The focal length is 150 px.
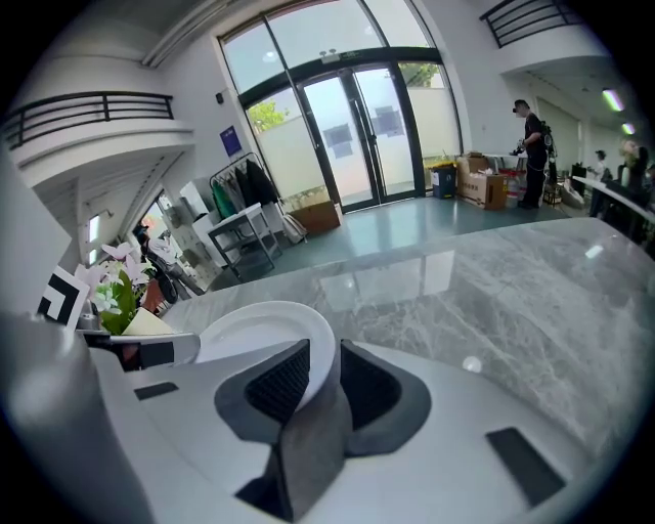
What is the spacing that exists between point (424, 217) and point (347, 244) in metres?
1.094

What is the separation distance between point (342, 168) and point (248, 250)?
80.07 inches

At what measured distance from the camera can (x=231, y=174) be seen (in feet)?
6.596

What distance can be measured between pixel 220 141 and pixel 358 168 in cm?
232.5

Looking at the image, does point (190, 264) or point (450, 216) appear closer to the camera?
point (450, 216)

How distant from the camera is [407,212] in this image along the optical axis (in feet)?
6.720

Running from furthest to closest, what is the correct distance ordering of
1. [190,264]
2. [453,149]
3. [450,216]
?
[190,264] → [453,149] → [450,216]

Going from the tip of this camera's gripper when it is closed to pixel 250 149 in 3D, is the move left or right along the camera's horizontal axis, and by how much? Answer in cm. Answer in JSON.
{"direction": "left", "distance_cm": 117.9}

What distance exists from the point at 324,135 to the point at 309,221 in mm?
1437

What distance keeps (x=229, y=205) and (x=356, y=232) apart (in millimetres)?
2064

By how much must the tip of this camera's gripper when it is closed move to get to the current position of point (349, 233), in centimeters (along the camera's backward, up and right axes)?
(-191.3, 47.4, 30.1)

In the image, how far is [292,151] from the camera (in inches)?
86.55

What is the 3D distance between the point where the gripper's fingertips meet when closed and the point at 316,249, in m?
1.867

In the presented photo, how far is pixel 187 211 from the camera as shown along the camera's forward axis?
6.972 feet

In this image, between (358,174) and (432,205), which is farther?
(358,174)

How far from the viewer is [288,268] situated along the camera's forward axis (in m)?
1.779

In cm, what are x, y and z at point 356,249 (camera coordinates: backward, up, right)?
(-167.4, 17.9, 32.2)

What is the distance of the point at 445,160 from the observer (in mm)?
1986

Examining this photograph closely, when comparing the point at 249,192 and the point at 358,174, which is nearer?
the point at 249,192

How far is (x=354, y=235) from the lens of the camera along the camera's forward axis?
1932 millimetres

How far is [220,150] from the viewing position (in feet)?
6.180

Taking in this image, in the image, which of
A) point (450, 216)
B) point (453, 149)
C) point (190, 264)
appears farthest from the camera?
point (190, 264)

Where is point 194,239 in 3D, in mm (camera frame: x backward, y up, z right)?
(-2418, 491, -2534)

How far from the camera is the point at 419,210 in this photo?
6.524ft

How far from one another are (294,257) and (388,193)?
6.342 ft

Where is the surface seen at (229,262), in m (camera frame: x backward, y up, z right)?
(-1.912, 0.042, -1.330)
